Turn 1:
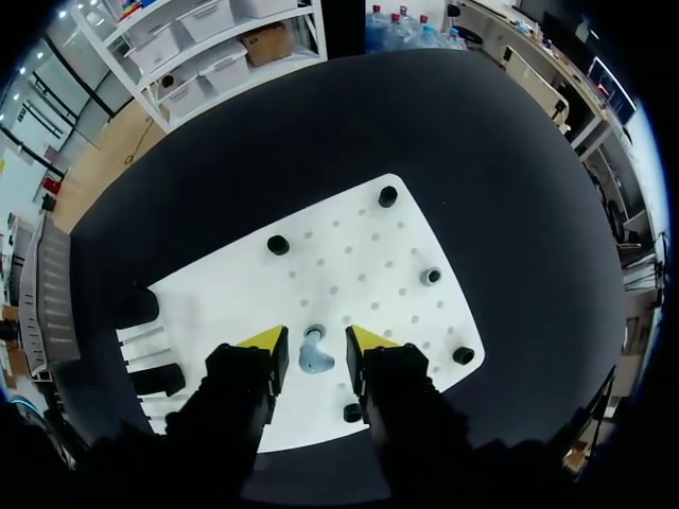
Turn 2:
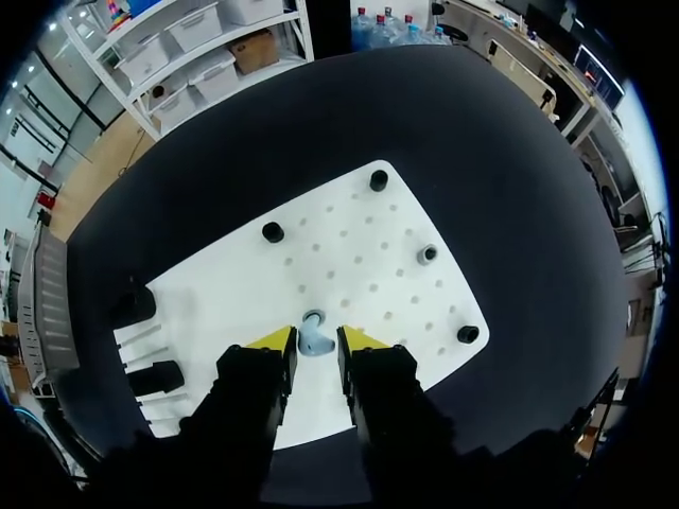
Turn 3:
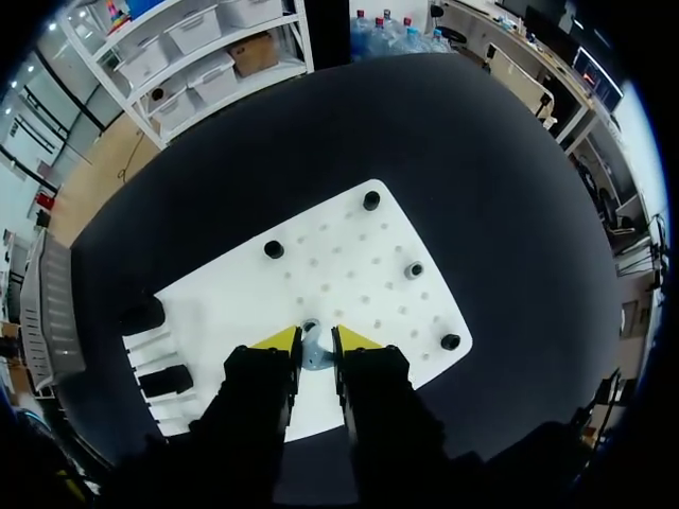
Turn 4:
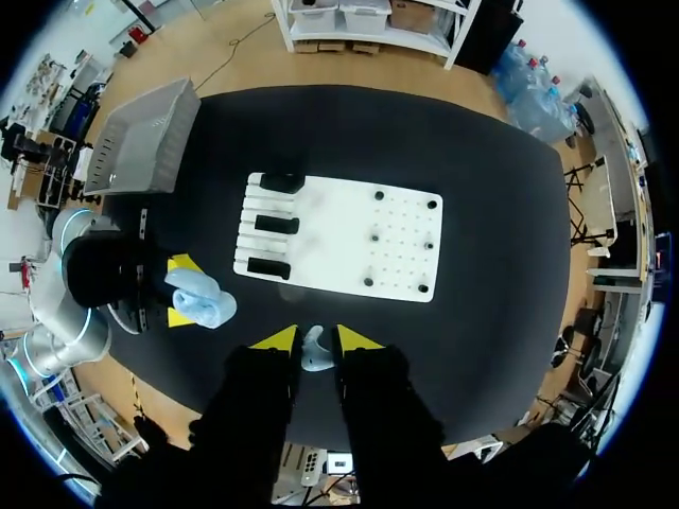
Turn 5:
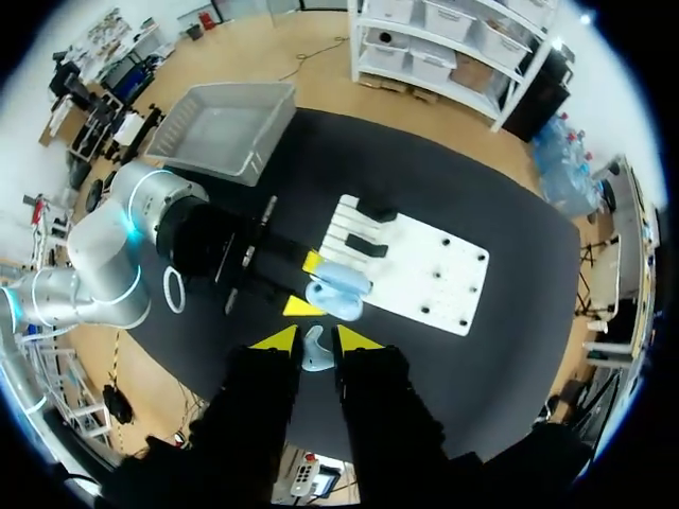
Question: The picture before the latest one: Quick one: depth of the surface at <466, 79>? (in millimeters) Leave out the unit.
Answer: 1013

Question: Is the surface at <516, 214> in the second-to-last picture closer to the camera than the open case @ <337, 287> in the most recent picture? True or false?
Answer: False

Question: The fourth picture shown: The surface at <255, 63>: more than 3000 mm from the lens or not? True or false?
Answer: False

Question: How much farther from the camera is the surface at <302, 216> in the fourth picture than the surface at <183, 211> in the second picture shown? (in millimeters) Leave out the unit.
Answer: 144

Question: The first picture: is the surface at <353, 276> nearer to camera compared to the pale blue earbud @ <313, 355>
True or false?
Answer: False

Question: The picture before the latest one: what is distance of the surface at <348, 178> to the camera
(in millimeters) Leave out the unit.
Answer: 317

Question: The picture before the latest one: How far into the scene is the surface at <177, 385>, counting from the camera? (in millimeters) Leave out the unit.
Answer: 331

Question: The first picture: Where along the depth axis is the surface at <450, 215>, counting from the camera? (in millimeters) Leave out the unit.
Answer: 151

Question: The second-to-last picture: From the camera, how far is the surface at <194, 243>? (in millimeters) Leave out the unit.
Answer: 336

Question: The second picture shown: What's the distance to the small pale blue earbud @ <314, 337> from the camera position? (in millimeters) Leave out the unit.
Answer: 92

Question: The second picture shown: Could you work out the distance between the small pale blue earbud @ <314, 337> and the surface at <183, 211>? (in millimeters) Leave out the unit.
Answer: 161

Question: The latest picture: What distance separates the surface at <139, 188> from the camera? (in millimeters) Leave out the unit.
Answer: 204

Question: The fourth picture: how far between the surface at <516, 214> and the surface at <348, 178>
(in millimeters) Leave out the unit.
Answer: 308

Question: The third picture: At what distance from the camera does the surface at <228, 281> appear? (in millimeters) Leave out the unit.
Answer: 159

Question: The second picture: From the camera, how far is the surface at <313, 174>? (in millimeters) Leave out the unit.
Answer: 167

